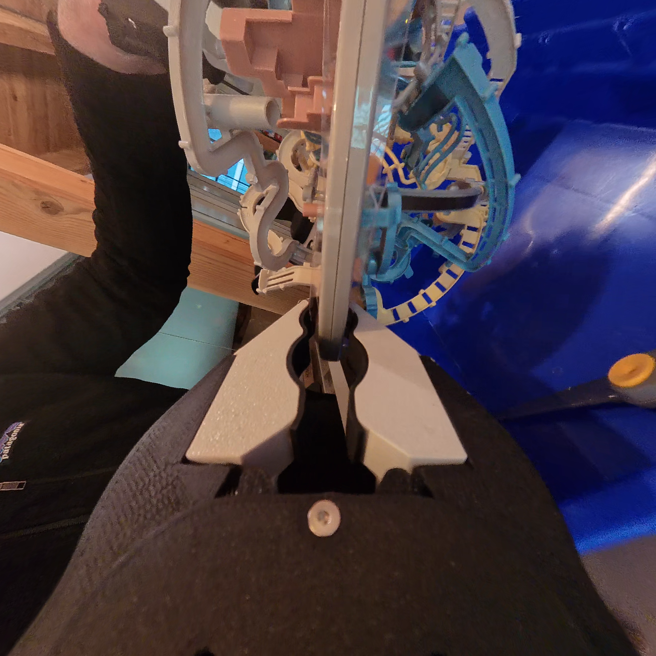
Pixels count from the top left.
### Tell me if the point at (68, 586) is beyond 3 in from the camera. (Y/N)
N

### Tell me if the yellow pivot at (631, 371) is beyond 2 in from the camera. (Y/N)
Y

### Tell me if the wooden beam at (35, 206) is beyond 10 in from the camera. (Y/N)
Y

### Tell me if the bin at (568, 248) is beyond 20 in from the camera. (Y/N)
N

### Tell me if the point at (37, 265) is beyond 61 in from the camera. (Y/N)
Y

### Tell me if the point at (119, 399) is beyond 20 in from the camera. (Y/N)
N

